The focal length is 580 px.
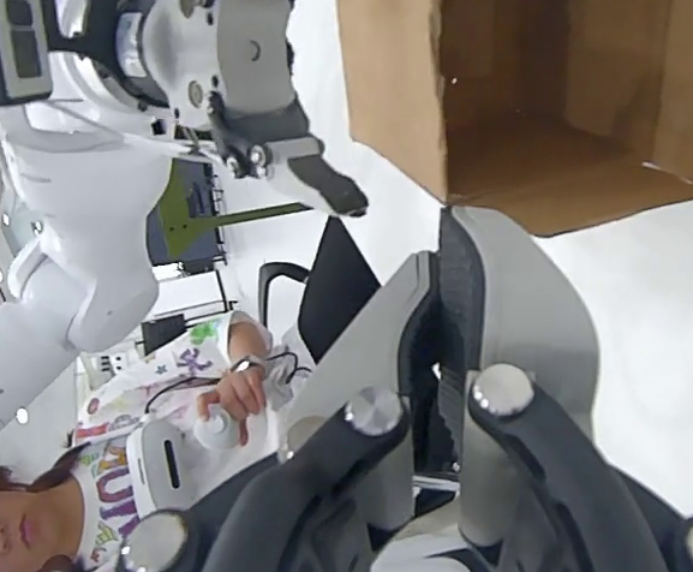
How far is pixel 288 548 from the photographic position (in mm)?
70

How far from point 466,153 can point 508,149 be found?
0.60 inches

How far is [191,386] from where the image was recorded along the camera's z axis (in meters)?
0.99

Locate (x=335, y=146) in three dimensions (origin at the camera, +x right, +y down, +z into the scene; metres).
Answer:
(-0.013, -0.138, 0.556)

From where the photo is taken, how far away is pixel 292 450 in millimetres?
87

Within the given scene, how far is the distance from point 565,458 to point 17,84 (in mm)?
224

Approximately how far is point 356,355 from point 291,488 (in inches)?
1.19

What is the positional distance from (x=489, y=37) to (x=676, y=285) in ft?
0.38

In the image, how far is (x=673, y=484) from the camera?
220mm

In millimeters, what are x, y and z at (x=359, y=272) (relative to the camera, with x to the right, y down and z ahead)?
(16, -24, 821)

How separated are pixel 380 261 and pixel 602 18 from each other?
0.36 m

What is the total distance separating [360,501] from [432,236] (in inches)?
13.15

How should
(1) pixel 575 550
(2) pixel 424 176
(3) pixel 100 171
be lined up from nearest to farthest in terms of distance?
(1) pixel 575 550
(2) pixel 424 176
(3) pixel 100 171

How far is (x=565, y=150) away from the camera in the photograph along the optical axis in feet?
0.62

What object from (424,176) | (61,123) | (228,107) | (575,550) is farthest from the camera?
(61,123)

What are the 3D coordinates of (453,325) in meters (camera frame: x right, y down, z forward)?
(0.019, 0.007, 0.106)

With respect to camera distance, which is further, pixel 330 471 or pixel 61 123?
pixel 61 123

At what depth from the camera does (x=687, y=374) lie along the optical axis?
194 mm

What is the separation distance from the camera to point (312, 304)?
37.22 inches

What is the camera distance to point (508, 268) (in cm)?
9.6

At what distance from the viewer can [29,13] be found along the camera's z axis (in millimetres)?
219

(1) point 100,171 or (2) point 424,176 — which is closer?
(2) point 424,176

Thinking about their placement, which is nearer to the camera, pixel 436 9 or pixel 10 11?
pixel 436 9
